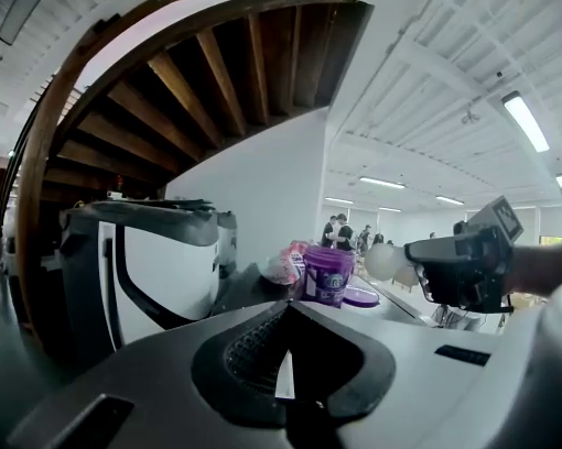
lens-to-point at x=274, y=157 distance	173 cm
viewer distance to the point at x=251, y=130	164 cm
farther target (the point at x=173, y=124, the point at x=328, y=262)	the point at x=173, y=124
the point at x=300, y=87 distance from viewpoint	133 cm
the point at x=271, y=102 camera distance	143 cm
point-to-point distance the point at x=274, y=157–the point at x=300, y=87	77 cm
